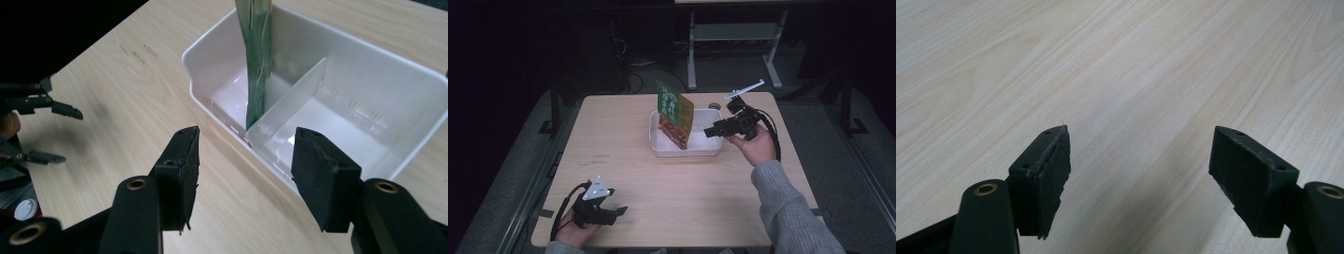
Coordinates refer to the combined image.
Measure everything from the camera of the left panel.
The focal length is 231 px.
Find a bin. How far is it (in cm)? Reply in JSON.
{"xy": [211, 59], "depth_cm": 30.1}
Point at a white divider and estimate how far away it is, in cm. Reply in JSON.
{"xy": [296, 99], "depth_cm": 27.2}
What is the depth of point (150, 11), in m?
0.489
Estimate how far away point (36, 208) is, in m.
0.957
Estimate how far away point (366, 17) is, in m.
0.339
